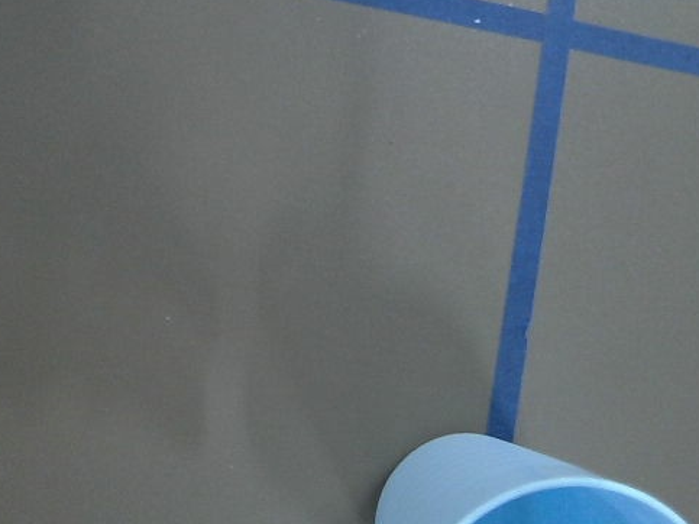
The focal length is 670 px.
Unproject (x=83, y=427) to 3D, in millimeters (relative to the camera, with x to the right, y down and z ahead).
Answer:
(-82, 51, 211)

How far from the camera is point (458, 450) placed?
8.24 inches

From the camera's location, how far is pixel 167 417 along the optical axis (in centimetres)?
21.4

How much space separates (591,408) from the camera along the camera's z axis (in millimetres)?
230

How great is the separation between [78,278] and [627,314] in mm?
182

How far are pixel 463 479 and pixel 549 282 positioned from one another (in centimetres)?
7.7

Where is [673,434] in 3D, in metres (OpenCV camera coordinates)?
(0.114, 0.061, 0.234)

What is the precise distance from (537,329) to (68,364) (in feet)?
0.497

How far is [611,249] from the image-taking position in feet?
0.755

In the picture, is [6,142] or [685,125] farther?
[685,125]

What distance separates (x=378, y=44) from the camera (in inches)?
8.65

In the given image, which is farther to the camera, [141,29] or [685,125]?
[685,125]

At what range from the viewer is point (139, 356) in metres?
0.213

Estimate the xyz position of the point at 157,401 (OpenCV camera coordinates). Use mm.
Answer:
(-60, 44, 213)

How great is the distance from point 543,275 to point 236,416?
0.367 ft

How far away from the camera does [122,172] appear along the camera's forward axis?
211 mm

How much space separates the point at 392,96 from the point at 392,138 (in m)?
0.014

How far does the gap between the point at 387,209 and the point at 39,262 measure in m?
0.109

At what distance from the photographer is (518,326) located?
0.743ft

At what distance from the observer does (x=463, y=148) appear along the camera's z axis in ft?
0.733
